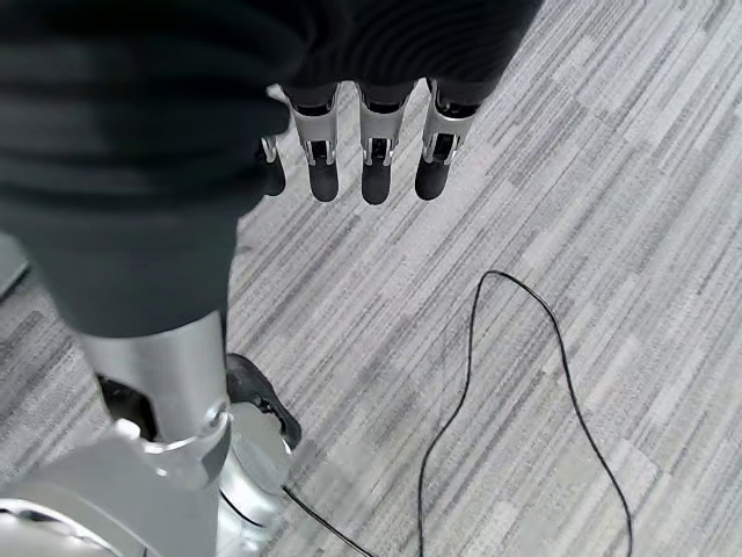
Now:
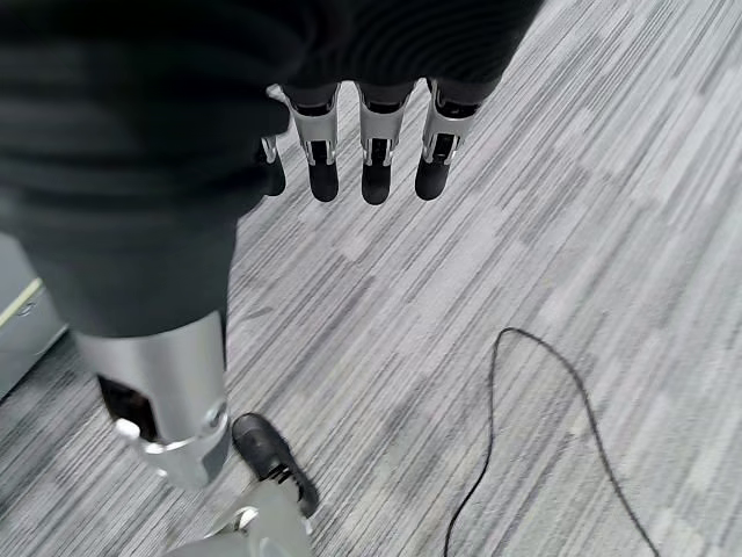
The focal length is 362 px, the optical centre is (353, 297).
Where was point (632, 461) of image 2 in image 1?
[598, 397]
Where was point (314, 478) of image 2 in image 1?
[296, 415]
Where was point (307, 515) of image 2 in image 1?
[290, 448]
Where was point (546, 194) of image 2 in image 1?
[540, 131]
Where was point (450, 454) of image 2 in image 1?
[428, 391]
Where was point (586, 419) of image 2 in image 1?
[558, 358]
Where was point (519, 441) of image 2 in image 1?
[494, 379]
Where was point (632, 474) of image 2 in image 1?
[597, 408]
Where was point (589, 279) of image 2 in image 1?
[575, 222]
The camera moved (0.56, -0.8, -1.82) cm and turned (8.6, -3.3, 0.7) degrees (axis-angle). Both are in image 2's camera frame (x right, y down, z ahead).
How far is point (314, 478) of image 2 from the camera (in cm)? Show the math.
Match in image 1: (296, 415)
Lens distortion: small
Corrected for the turn = (296, 415) rotated by (-8.6, 3.3, -0.7) degrees = (316, 478)
Disparity in x = 316 - 314 = 2 px, too small to triangulate
Depth by eye ≈ 57.3 cm
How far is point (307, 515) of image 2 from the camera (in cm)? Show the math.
Match in image 1: (290, 448)
Lens distortion: small
Corrected for the turn = (290, 448) rotated by (-8.6, 3.3, -0.7) degrees = (310, 516)
Disparity in x = 310 - 307 = 3 px, too small to triangulate
Depth by eye ≈ 54.5 cm
